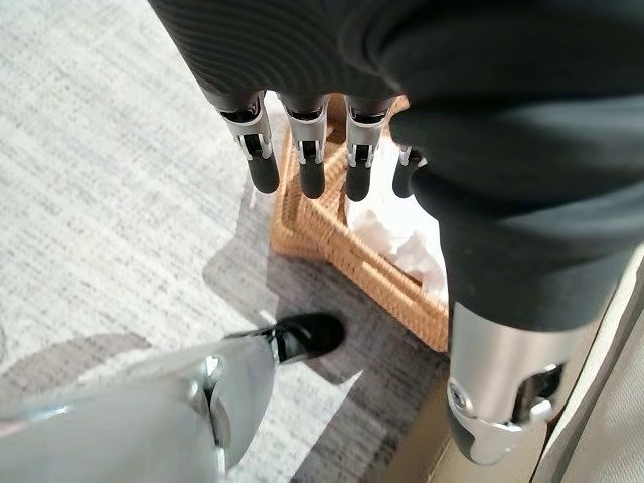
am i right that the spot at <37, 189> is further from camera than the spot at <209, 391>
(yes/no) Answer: yes
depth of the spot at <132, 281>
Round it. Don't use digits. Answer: eighteen inches
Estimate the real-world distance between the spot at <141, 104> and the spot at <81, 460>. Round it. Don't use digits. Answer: twenty-two inches
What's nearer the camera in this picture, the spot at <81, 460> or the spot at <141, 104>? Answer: the spot at <81, 460>
